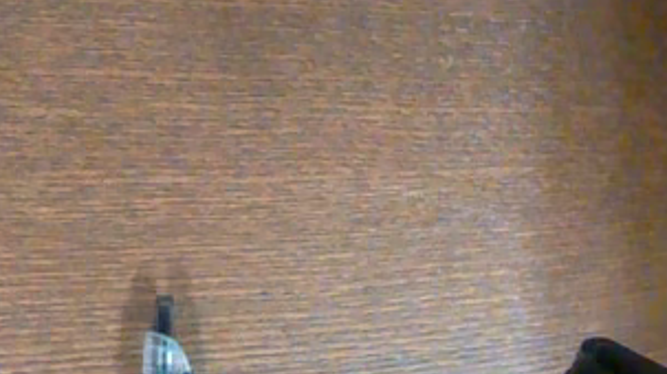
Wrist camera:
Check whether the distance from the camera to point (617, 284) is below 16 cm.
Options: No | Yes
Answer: No
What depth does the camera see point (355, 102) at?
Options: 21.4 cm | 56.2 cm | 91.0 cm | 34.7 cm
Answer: 21.4 cm
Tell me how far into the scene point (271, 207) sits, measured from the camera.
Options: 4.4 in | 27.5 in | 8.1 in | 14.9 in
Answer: 8.1 in
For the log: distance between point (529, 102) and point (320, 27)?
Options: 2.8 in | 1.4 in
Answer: 2.8 in
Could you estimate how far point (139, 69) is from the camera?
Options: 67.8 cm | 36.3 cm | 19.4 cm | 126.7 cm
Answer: 19.4 cm
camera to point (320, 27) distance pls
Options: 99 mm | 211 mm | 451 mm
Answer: 211 mm
